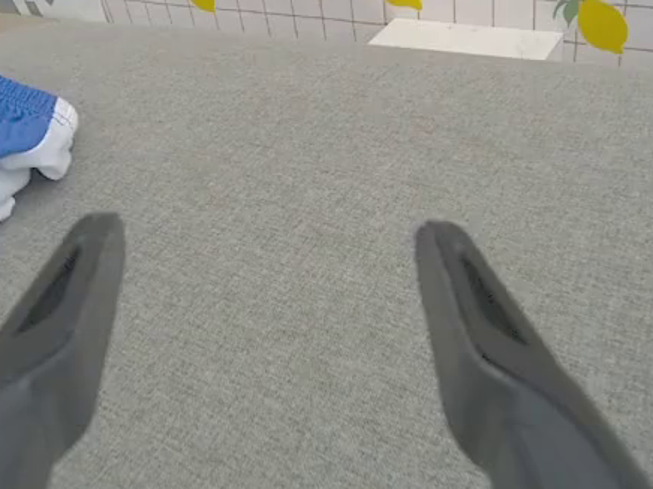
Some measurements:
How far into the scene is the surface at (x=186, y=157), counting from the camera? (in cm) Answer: Approximately 33.8 cm
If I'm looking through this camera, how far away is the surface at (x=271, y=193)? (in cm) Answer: Approximately 30.7 cm
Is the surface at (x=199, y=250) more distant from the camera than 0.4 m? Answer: No
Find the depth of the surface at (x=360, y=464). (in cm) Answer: Approximately 20.6 cm
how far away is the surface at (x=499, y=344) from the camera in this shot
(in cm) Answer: Approximately 9.0 cm
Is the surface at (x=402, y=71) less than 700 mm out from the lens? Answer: Yes
